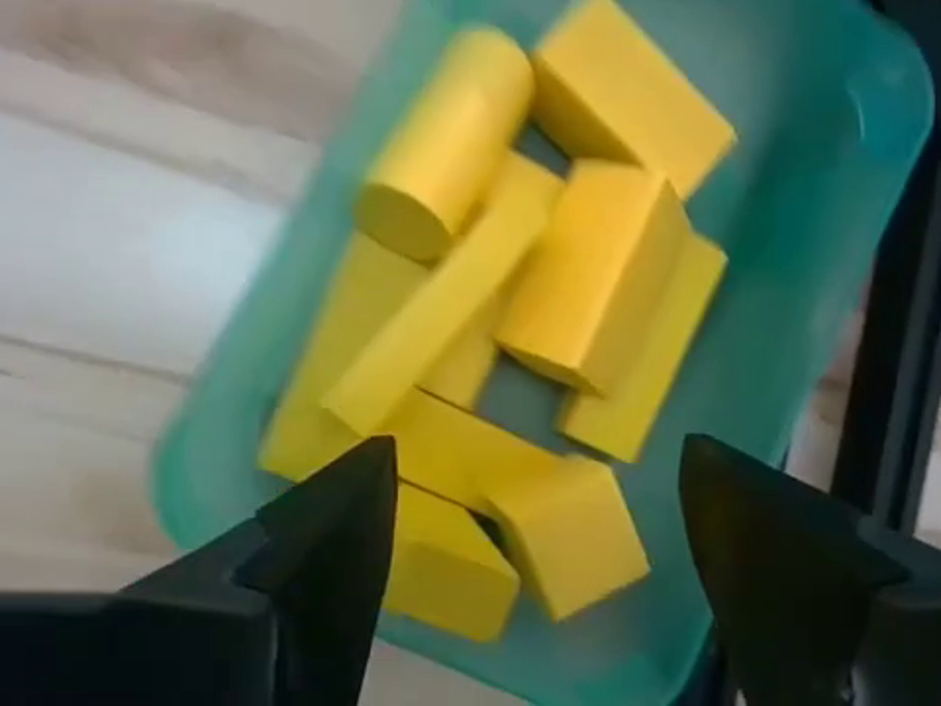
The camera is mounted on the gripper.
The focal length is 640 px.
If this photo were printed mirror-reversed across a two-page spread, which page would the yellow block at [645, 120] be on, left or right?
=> left
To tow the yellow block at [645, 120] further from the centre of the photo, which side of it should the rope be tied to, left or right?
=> right
